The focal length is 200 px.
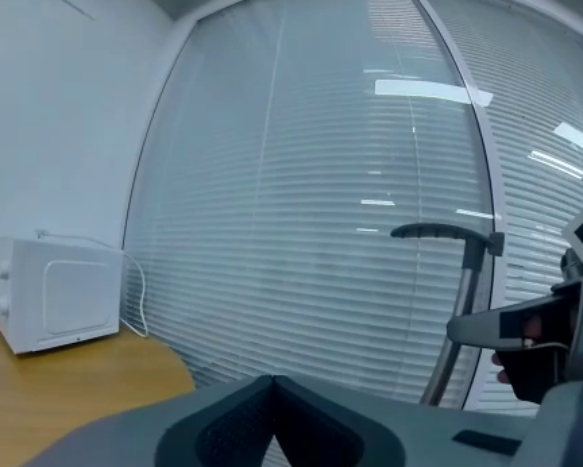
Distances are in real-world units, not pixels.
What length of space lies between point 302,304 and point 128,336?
21.86 inches

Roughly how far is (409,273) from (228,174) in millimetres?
503

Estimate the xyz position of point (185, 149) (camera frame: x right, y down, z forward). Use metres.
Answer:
(-0.351, -0.299, 0.638)

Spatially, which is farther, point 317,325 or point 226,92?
point 226,92

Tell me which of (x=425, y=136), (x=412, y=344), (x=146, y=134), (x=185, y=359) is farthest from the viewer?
(x=146, y=134)

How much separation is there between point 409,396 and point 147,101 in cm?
136.6

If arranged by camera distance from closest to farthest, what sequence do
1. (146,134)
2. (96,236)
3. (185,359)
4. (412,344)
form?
(412,344) → (185,359) → (96,236) → (146,134)

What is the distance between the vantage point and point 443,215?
0.373 metres

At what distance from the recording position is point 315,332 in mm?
399

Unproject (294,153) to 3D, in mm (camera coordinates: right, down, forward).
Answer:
(10, -199, 502)

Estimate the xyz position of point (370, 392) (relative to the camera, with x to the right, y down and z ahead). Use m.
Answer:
(0.175, 0.324, 0.334)

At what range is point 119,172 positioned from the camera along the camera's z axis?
0.649 m

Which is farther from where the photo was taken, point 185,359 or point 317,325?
point 185,359

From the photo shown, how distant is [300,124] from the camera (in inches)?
20.23

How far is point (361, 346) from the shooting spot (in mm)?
366

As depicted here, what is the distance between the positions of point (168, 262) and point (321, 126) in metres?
0.583

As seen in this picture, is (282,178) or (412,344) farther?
(282,178)

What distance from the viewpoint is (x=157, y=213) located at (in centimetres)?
62.5

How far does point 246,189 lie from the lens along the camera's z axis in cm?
52.3

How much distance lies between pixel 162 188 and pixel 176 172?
7.7 cm

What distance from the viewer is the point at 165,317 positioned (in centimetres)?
53.7

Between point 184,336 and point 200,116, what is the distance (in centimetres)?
73.3

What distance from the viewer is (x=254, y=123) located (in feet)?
1.843
